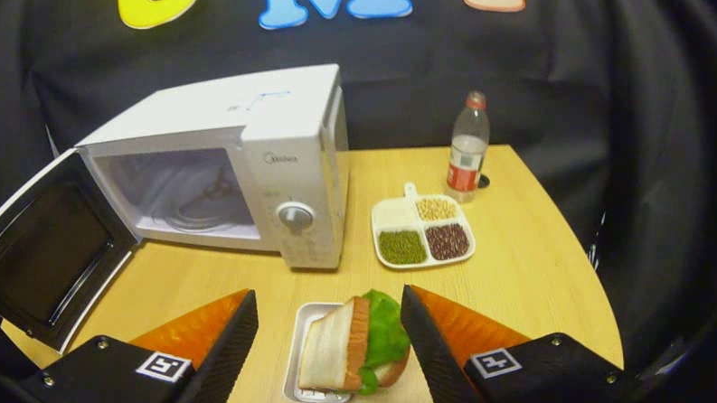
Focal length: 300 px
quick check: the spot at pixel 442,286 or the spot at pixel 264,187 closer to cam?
the spot at pixel 264,187
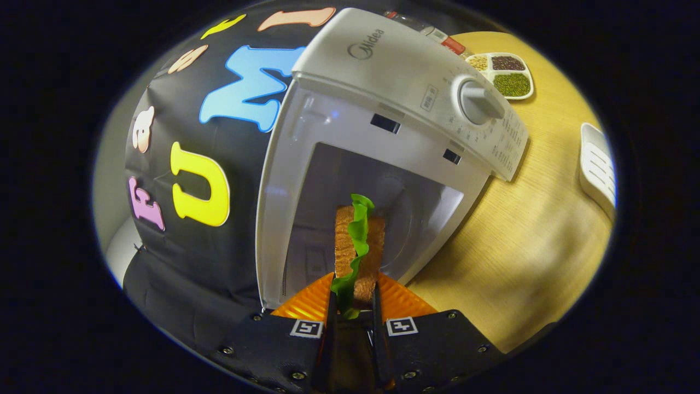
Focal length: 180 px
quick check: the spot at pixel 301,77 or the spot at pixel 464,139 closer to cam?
the spot at pixel 301,77
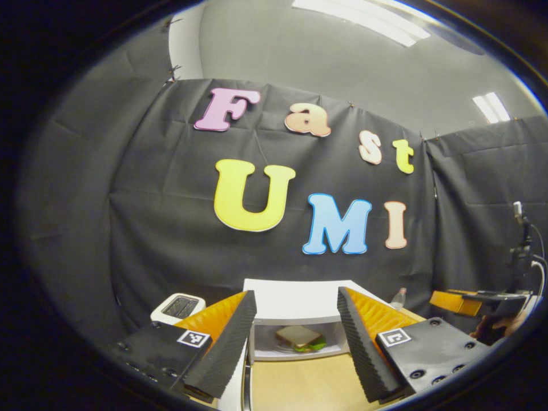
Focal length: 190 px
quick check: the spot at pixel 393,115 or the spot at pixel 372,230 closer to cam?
the spot at pixel 372,230
